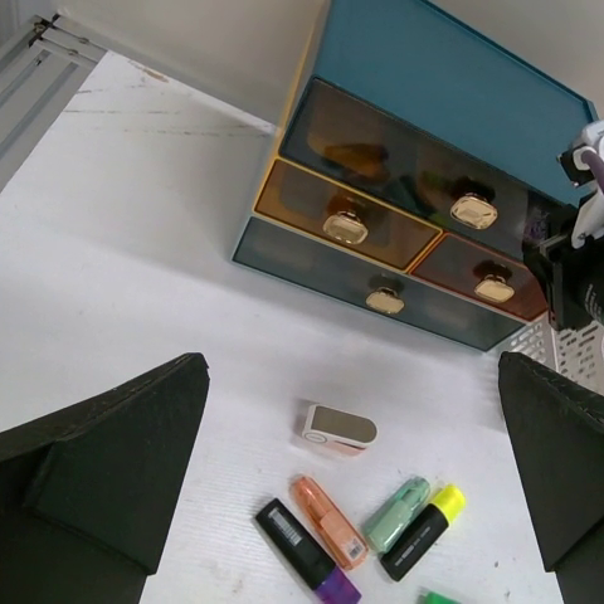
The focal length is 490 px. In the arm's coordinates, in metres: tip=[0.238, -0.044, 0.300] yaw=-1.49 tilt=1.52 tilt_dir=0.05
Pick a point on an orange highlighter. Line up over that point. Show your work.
Orange highlighter: pixel (346, 544)
Going straight down, the gripper lands at: (183, 537)
Error right in the image ≈ 0.128 m
Error up in the image ≈ 0.003 m
Image right, in the arm's axes = (cos(yaw), sin(yaw)) = (cos(-1.49), sin(-1.49)) = (0.081, -0.997)
Image up, in the arm's axes = (-sin(yaw), cos(yaw)) = (0.997, 0.081)
Move = error right × image right + error up × image up = 0.128 × (0.081, -0.997) + 0.003 × (0.997, 0.081) = (0.013, -0.127) m
New position = tip + move = (0.238, -0.044) + (0.013, -0.127) = (0.251, -0.171) m
Length of the move = √(0.013² + (-0.127)²) = 0.128 m
Lined up already (within 0.02 m)? 0.128 ≥ 0.02, so no
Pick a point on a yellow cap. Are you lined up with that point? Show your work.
Yellow cap: pixel (449, 500)
Going straight down, the gripper lands at: (183, 537)
Error right in the image ≈ 0.235 m
Error up in the image ≈ 0.048 m
Image right, in the arm's axes = (cos(yaw), sin(yaw)) = (cos(-1.49), sin(-1.49)) = (0.081, -0.997)
Image up, in the arm's axes = (-sin(yaw), cos(yaw)) = (0.997, 0.081)
Move = error right × image right + error up × image up = 0.235 × (0.081, -0.997) + 0.048 × (0.997, 0.081) = (0.067, -0.230) m
New position = tip + move = (0.238, -0.044) + (0.067, -0.230) = (0.305, -0.274) m
Length of the move = √(0.067² + (-0.230)²) = 0.240 m
Lined up (within 0.02 m)? 0.240 ≥ 0.02, so no
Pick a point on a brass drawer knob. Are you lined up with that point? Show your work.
Brass drawer knob: pixel (383, 301)
Going straight down, the gripper lands at: (183, 537)
Error right in the image ≈ 0.149 m
Error up in the image ≈ 0.234 m
Image right, in the arm's axes = (cos(yaw), sin(yaw)) = (cos(-1.49), sin(-1.49)) = (0.081, -0.997)
Image up, in the arm's axes = (-sin(yaw), cos(yaw)) = (0.997, 0.081)
Move = error right × image right + error up × image up = 0.149 × (0.081, -0.997) + 0.234 × (0.997, 0.081) = (0.245, -0.130) m
New position = tip + move = (0.238, -0.044) + (0.245, -0.130) = (0.483, -0.174) m
Length of the move = √(0.245² + (-0.130)²) = 0.277 m
Lined up (within 0.02 m)? 0.277 ≥ 0.02, so no
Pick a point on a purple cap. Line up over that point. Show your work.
Purple cap: pixel (335, 585)
Going straight down, the gripper lands at: (183, 537)
Error right in the image ≈ 0.118 m
Error up in the image ≈ -0.029 m
Image right, in the arm's axes = (cos(yaw), sin(yaw)) = (cos(-1.49), sin(-1.49)) = (0.081, -0.997)
Image up, in the arm's axes = (-sin(yaw), cos(yaw)) = (0.997, 0.081)
Move = error right × image right + error up × image up = 0.118 × (0.081, -0.997) + (-0.029) × (0.997, 0.081) = (-0.019, -0.120) m
New position = tip + move = (0.238, -0.044) + (-0.019, -0.120) = (0.219, -0.164) m
Length of the move = √((-0.019)² + (-0.120)²) = 0.121 m
Lined up already (within 0.02 m)? 0.121 ≥ 0.02, so no
